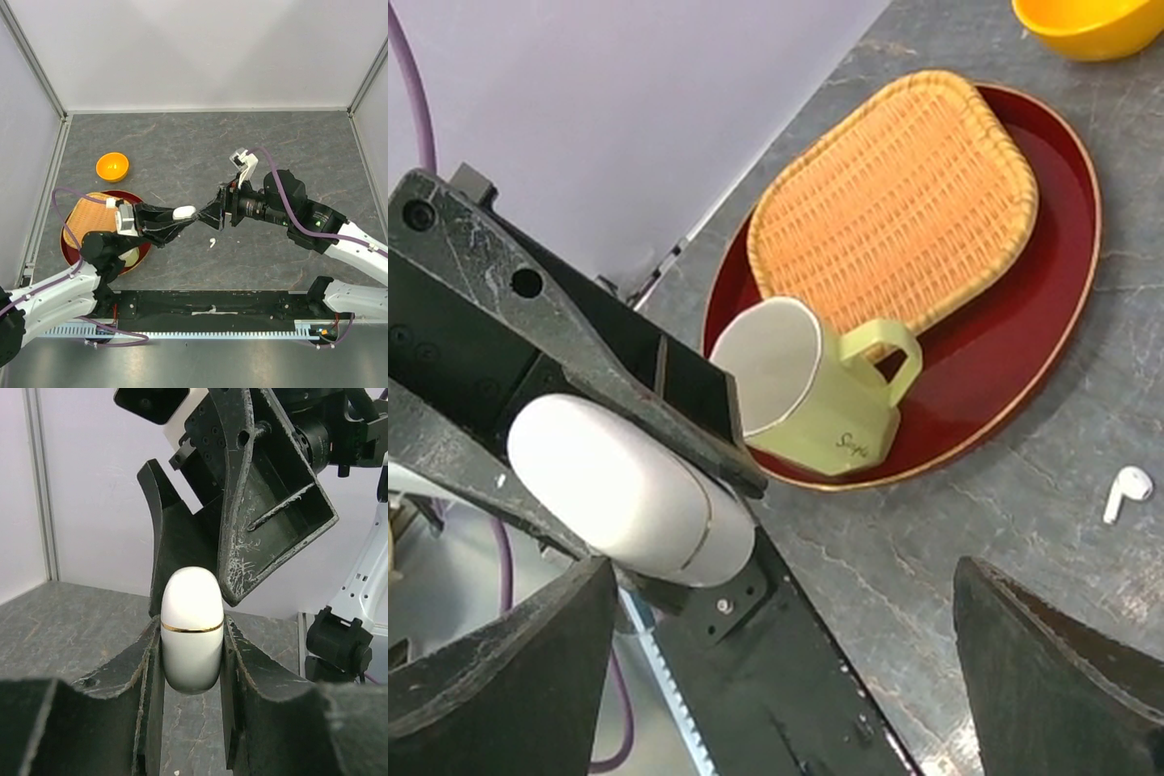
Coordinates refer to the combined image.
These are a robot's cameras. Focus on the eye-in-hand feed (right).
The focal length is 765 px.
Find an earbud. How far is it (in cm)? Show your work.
Pixel: (1123, 491)
Opposite edges: (1104, 513), (1146, 472)
Apparent size = sqrt((1146 - 1104)^2 + (513 - 472)^2) = 59 px
Physical size ≈ 2.9 cm
Depth = focal length * physical size / apparent size = 765 * 2.9 / 59 = 37.6 cm
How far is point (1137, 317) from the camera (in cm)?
42.6
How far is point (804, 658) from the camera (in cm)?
48.0
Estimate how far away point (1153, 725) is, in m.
0.07
